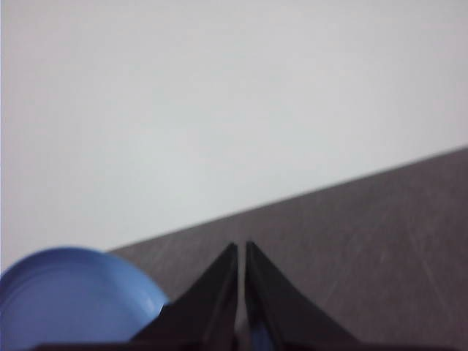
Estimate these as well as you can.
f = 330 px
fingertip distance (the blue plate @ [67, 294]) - 0.270 m
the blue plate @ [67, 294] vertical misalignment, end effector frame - down by 0.150 m
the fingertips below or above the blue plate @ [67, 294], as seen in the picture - above
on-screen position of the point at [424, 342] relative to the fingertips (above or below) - below
